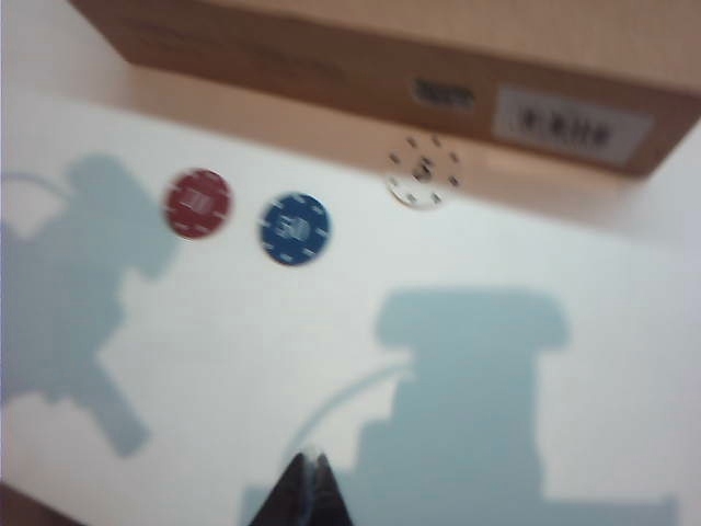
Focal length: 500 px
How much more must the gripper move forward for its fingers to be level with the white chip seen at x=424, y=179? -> The white chip seen at x=424, y=179: 17.7 centimeters.
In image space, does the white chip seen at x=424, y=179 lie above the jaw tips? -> Yes.
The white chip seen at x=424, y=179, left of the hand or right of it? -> It's right for the white chip seen at x=424, y=179.
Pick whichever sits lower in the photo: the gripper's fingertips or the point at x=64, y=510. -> The point at x=64, y=510 is lower in the photo.
